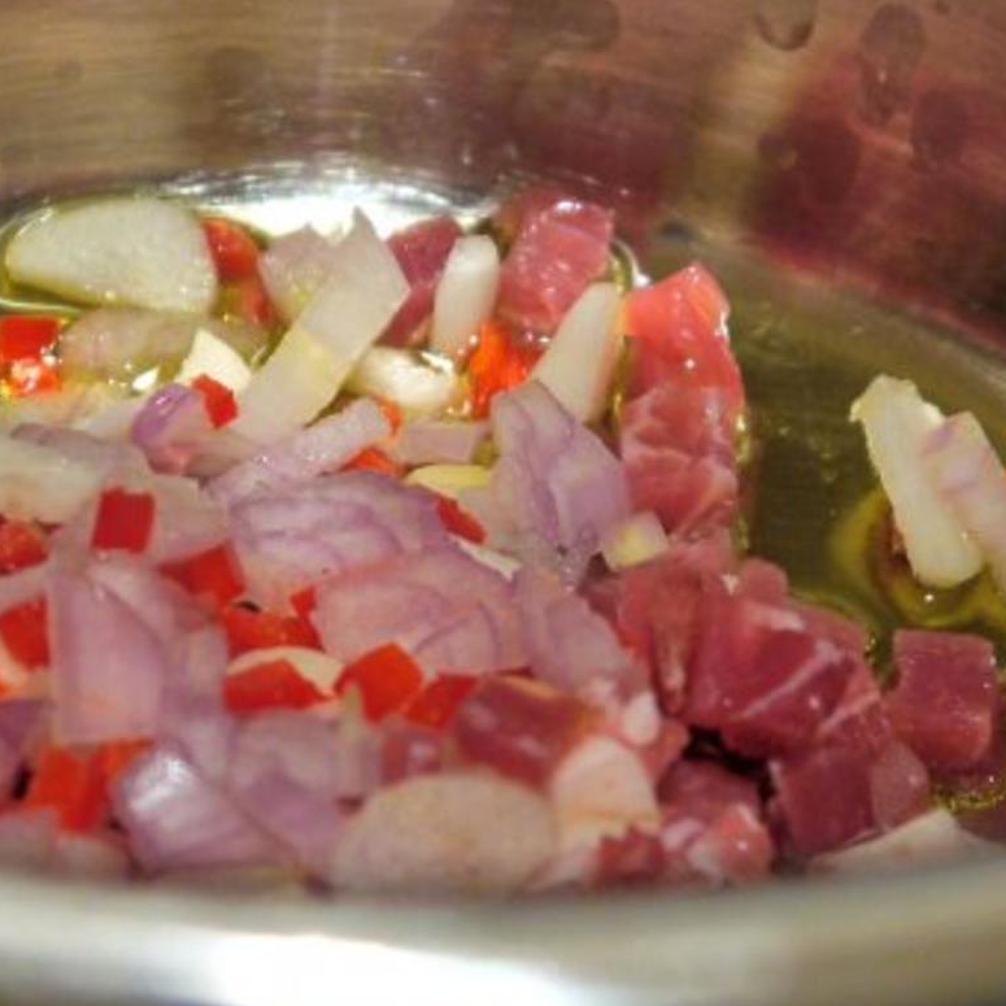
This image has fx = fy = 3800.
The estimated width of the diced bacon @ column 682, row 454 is 0.9 cm.
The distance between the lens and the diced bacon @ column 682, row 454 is 29.1 cm.
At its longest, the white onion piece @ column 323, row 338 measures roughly 1.9 cm.
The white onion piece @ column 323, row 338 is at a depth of 30.3 cm.
